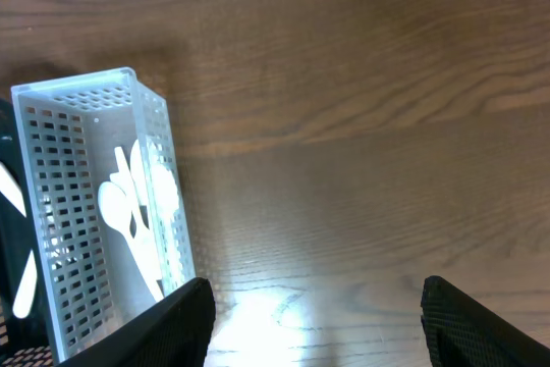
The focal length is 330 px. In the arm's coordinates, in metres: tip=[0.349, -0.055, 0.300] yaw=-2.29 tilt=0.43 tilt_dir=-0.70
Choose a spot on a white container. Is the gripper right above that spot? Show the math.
White container: pixel (85, 113)
Where the gripper would land: (315, 211)
Error right in the picture ~ -0.278 m
Error up in the picture ~ 0.116 m
Picture right, in the arm's axes = (cos(yaw), sin(yaw)) = (cos(-2.29), sin(-2.29)) = (-0.659, -0.752)
Picture up, in the arm's axes = (-sin(yaw), cos(yaw)) = (0.752, -0.659)
Move = error right * picture right + error up * picture up = -0.278 * (-0.659, -0.752) + 0.116 * (0.752, -0.659) = (0.270, 0.133) m
Goal = tip + move = (0.349, -0.055) + (0.270, 0.133) = (0.619, 0.078) m
Length of the move = sqrt(0.270**2 + 0.133**2) = 0.301 m
Lined up (within 0.02 m)? 0.301 >= 0.02, so no
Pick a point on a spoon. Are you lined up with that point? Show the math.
Spoon: pixel (112, 198)
Where the gripper would land: (315, 211)
Error right in the picture ~ -0.246 m
Error up in the picture ~ 0.014 m
Picture right, in the arm's axes = (cos(yaw), sin(yaw)) = (cos(-2.29), sin(-2.29)) = (-0.659, -0.752)
Picture up, in the arm's axes = (-sin(yaw), cos(yaw)) = (0.752, -0.659)
Move = error right * picture right + error up * picture up = -0.246 * (-0.659, -0.752) + 0.014 * (0.752, -0.659) = (0.173, 0.176) m
Goal = tip + move = (0.349, -0.055) + (0.173, 0.176) = (0.522, 0.121) m
Length of the move = sqrt(0.173**2 + 0.176**2) = 0.247 m
Lined up (within 0.02 m)? 0.247 >= 0.02, so no
